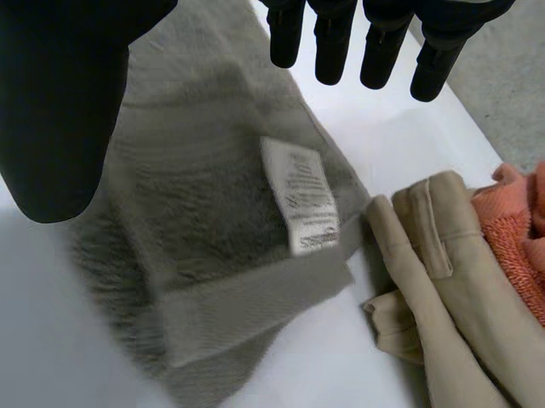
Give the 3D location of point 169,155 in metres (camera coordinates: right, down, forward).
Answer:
(-0.046, -0.021, 0.152)

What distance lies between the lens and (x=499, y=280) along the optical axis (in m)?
0.161

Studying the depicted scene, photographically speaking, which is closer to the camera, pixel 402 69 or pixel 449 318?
pixel 449 318

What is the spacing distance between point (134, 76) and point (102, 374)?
5.00 inches

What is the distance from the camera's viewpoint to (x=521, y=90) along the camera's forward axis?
1.540ft

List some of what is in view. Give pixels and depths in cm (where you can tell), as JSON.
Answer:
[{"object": "folded beige cloth", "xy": [444, 263], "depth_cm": 17.3}, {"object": "white care label", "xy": [300, 199]}]

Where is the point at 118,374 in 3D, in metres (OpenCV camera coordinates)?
(-0.054, 0.062, 0.118)

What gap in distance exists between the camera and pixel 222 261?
0.481 ft

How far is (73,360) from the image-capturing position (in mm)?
113

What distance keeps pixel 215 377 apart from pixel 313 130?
161 millimetres

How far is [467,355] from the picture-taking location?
0.524 ft

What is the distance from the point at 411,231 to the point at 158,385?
0.147m

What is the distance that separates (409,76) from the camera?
397 millimetres

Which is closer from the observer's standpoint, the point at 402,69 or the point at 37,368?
the point at 37,368

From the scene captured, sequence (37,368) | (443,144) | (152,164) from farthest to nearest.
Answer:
1. (443,144)
2. (152,164)
3. (37,368)

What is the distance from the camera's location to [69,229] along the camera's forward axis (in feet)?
0.409

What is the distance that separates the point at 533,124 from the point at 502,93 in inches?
2.42

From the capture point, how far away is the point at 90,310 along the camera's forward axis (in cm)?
12.0
